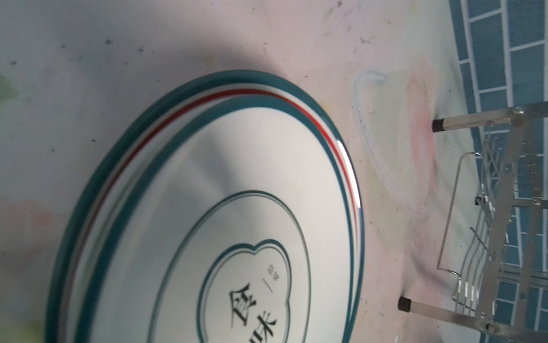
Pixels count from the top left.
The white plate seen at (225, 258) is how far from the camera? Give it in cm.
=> 13.8 centimeters
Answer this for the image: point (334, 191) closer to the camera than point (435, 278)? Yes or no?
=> yes
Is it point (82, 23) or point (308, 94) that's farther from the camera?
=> point (308, 94)
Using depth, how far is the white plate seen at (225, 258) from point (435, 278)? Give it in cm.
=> 42.9 centimeters
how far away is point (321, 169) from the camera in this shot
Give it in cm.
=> 20.5 centimeters
